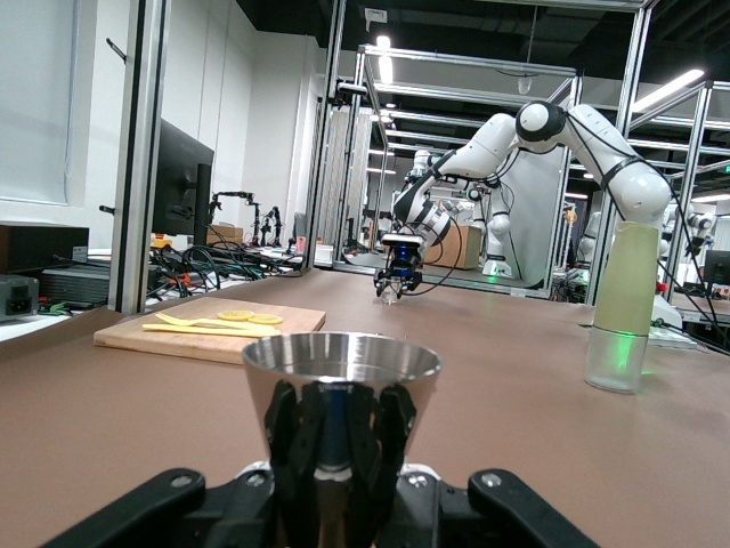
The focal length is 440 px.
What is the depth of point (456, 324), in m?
0.978
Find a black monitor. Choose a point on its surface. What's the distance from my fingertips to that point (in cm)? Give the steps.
Where the fingertips would meet: pixel (341, 446), depth ~ 16.4 cm
Black monitor: pixel (184, 156), depth ~ 135.4 cm
Forward = object depth - fingertip depth = 135.4 - 16.4 = 119.0 cm
Right of the fingertips ~ -56.0 cm
Down from the fingertips ~ -43.8 cm
Total distance = sqrt(forward**2 + right**2 + down**2) = sqrt(119.0**2 + (-56.0)**2 + (-43.8)**2) = 138.6 cm
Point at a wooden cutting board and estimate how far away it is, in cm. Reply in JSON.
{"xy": [128, 336], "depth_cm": 53.1}
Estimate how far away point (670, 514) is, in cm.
31.8
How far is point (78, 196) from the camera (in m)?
2.912
